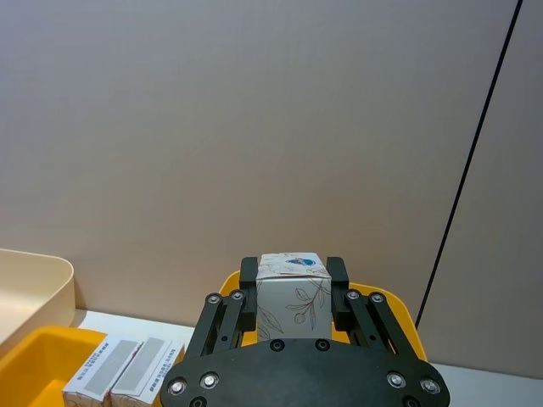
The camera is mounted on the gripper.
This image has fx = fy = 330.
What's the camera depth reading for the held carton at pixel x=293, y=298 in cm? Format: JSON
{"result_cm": 15.7}

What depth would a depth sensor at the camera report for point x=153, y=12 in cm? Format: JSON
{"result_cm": 32.0}

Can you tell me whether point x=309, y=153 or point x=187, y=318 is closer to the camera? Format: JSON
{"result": "point x=309, y=153"}

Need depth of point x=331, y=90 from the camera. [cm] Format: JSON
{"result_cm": 32.8}

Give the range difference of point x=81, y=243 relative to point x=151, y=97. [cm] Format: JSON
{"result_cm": 8.6}

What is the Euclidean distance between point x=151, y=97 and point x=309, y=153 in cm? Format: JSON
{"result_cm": 17.8}

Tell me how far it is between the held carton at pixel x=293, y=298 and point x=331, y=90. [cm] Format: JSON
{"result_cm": 23.7}

